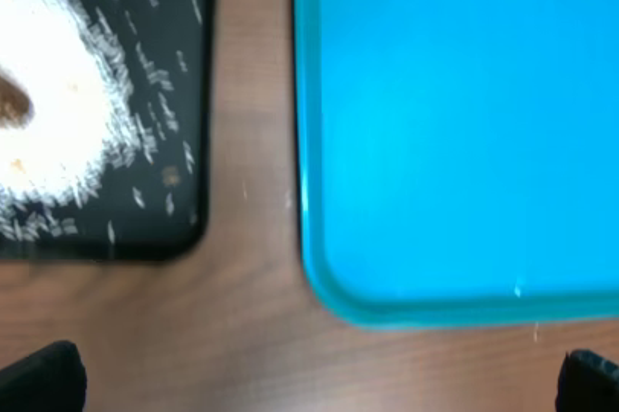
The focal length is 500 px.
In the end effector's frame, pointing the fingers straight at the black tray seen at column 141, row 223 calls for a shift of 4.1 inches left and 2.7 inches down.
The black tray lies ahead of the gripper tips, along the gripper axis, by 7.0 inches.
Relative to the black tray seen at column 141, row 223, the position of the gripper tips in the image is lower.
